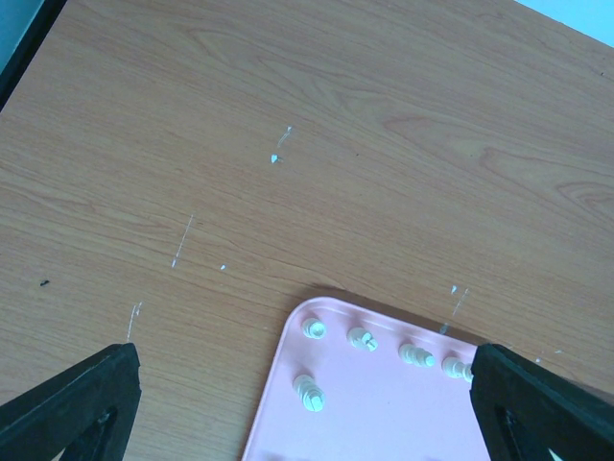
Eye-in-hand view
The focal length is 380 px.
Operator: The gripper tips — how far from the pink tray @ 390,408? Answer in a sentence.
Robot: I estimate 26 cm.
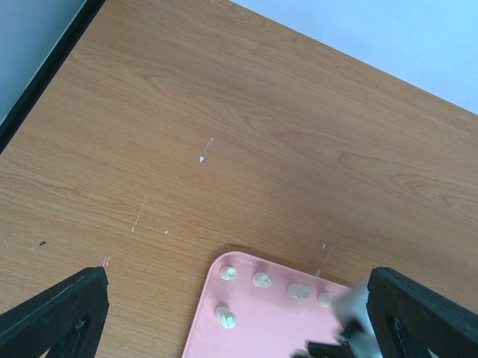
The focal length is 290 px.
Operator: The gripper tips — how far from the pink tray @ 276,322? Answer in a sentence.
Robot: I estimate 30 cm.
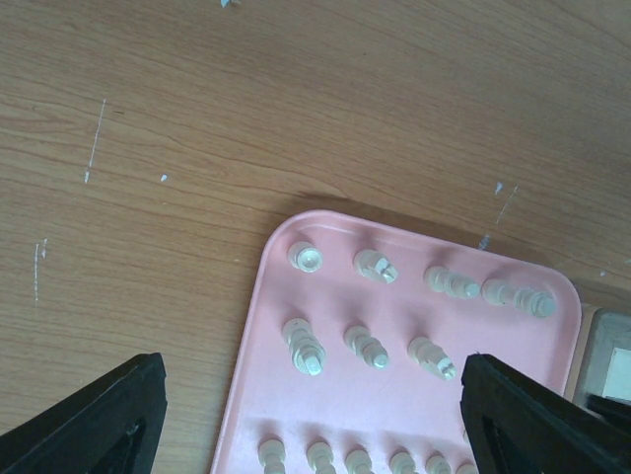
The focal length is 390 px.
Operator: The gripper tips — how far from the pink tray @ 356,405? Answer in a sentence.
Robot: I estimate 17 cm.
